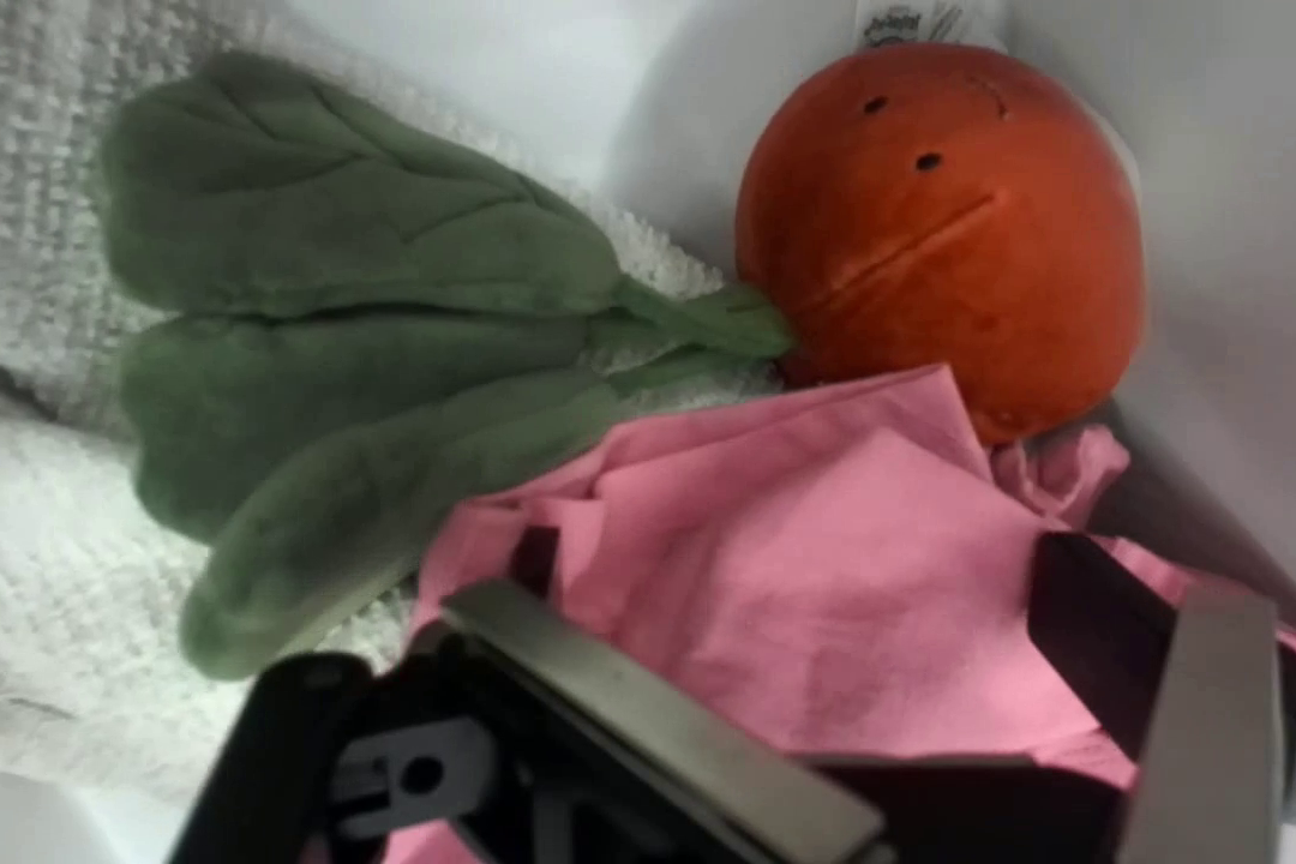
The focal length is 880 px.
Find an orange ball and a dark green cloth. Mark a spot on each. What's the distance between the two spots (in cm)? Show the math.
Orange ball: pixel (942, 226), depth: about 15.9 cm
Dark green cloth: pixel (360, 385), depth: about 14.4 cm
Difference across the image: about 10.5 cm
Depth difference = 15.9 - 14.4 = 1.5 cm
Distance = sqrt(difference across the image^2 + depth difference^2) = sqrt(10.5^2 + 1.5^2) = 10.6 cm
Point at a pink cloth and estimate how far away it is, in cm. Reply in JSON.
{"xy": [803, 529], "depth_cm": 14.6}
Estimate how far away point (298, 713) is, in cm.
9.5
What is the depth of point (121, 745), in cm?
17.6
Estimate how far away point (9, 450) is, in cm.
14.9
